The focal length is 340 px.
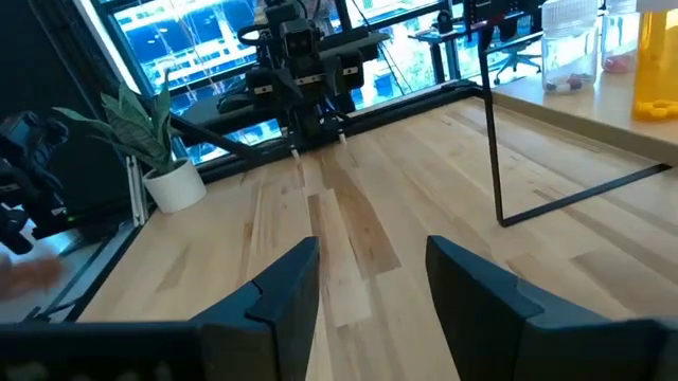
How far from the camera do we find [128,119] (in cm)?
56.5

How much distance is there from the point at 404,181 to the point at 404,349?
0.903 ft

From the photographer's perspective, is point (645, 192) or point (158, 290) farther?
point (158, 290)

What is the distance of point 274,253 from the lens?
429 mm

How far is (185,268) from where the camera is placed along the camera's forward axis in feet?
1.501

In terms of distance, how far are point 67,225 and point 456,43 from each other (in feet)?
9.197

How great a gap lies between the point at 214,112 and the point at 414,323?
40.63 inches

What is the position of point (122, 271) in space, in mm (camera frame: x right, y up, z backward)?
(-328, -118, -497)

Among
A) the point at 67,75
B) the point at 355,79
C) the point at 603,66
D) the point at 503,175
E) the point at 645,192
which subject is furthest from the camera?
the point at 67,75

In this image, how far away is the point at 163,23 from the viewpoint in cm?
320.3

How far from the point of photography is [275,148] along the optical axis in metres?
0.737

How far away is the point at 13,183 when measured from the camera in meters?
0.653

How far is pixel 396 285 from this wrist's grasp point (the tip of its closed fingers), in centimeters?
23.0

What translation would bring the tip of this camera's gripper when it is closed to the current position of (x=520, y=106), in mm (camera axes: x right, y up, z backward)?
(122, 83, -150)

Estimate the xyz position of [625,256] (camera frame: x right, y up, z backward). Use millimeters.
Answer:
(230, -54, -281)

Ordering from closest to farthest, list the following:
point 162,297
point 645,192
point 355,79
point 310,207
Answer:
point 645,192 → point 162,297 → point 310,207 → point 355,79

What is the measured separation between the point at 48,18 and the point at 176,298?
1.830 ft

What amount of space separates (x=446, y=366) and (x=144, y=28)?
3981 mm

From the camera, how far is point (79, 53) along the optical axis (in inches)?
23.98

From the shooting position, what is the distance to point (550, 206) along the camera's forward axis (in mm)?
360

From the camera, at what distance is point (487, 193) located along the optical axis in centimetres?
41.6

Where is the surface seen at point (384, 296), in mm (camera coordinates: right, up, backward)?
(35, -98, -317)

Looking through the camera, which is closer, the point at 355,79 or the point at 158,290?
the point at 158,290

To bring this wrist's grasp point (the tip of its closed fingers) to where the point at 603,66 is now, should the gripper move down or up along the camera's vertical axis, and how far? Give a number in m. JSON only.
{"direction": "up", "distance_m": 0.114}

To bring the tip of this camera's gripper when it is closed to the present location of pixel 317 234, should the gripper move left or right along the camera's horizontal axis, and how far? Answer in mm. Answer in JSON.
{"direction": "left", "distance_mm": 48}

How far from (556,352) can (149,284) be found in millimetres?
501

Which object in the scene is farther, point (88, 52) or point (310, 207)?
point (88, 52)
